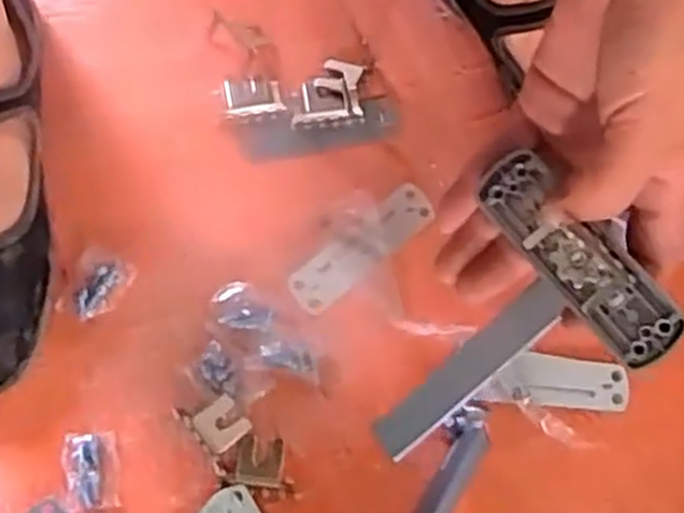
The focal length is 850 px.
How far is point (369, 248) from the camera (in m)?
0.485
